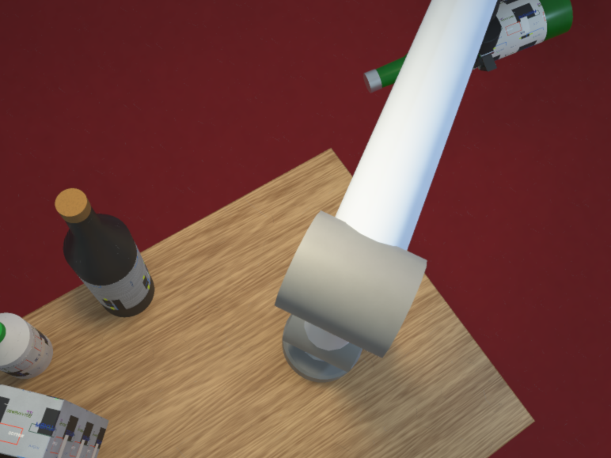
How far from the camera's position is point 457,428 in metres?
0.856

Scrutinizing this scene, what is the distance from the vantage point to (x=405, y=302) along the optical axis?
447 mm

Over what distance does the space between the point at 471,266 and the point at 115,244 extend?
117.2cm

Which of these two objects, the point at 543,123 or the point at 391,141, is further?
the point at 543,123

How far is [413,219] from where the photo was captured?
0.510 metres

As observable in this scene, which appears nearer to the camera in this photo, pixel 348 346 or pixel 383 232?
pixel 383 232

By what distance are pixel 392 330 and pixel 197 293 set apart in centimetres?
49.8

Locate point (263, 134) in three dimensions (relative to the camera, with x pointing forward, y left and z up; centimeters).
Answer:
(177.1, 11.7, 26.4)

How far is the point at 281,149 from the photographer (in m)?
1.757

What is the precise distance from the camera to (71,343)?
0.858 m

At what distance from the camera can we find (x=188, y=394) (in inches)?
33.27

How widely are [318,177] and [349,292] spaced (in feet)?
1.793

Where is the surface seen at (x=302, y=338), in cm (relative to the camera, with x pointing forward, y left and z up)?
(76.1, 0.3, -13.3)

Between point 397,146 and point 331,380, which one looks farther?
point 331,380

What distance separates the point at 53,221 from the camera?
5.332ft

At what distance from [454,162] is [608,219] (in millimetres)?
453

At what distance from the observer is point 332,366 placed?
2.754ft

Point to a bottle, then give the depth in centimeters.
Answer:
(104, 256), 69.1 centimeters
